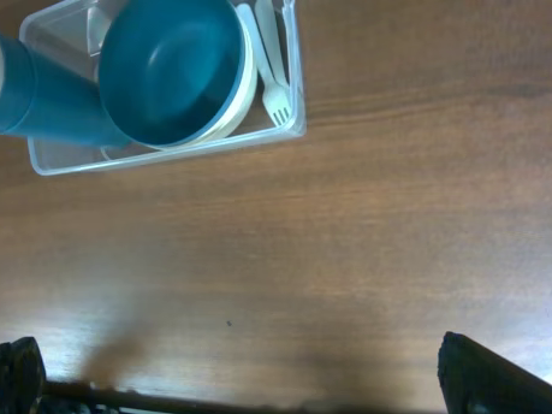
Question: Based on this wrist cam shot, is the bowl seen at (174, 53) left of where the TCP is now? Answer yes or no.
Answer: yes

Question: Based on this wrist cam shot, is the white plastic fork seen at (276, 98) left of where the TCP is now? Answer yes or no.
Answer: no

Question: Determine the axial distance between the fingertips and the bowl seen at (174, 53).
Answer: Close to 41 centimeters.

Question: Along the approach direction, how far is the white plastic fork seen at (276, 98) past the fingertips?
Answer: It's 36 centimeters.

